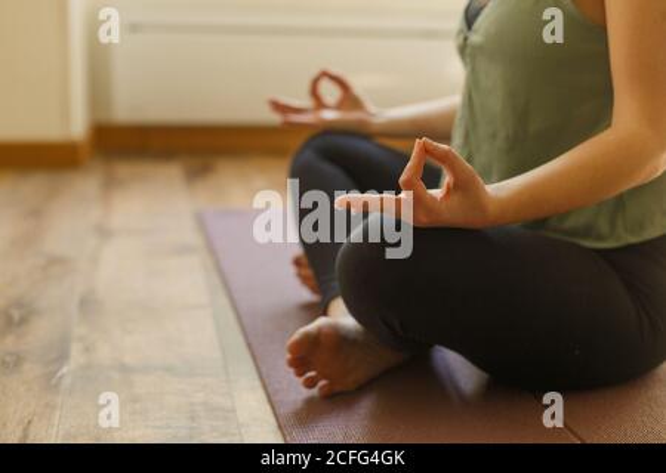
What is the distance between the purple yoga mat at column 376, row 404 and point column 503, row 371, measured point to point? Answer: Best guess: 0.17 m.
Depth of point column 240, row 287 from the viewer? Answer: It's about 2.40 m away.
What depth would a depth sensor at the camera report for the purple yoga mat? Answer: Somewhere near 1.92 m.
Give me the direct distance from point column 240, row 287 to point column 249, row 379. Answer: My estimate is 0.41 m.
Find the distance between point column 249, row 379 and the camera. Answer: It's 2.00 m away.
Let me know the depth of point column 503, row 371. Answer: Estimated at 1.90 m.
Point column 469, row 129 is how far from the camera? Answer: The depth is 1.99 m.
